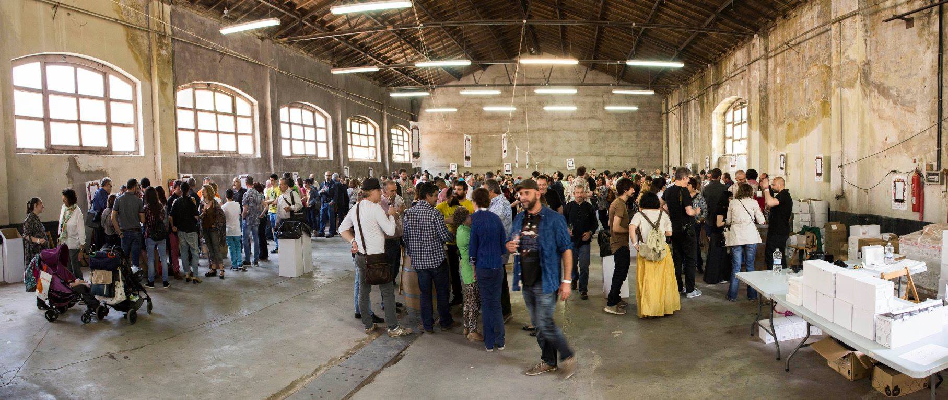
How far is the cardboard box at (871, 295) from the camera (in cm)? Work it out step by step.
Edges: (854, 295), (893, 295)
Real size: about 22.8 cm
Apparent size = 893 - 854 = 39 px
Focal length: about 520 px
Depth = focal length * real size / apparent size = 520 * 22.8 / 39 = 304.0 cm
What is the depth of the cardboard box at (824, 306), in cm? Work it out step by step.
Edges: (816, 291), (831, 321)
Real size: about 22.2 cm
Apparent size = sqrt((831 - 816)^2 + (321 - 291)^2) = 34 px
Depth = focal length * real size / apparent size = 520 * 22.2 / 34 = 339.5 cm
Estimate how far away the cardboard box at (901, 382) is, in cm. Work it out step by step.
Edges: (872, 368), (929, 386)
Real size: about 37.5 cm
Apparent size = sqrt((929 - 872)^2 + (386 - 368)^2) = 60 px
Depth = focal length * real size / apparent size = 520 * 37.5 / 60 = 325.0 cm
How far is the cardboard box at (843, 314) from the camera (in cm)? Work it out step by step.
Edges: (835, 298), (850, 330)
Real size: about 23.0 cm
Apparent size = sqrt((850 - 835)^2 + (330 - 298)^2) = 35 px
Depth = focal length * real size / apparent size = 520 * 23.0 / 35 = 341.7 cm
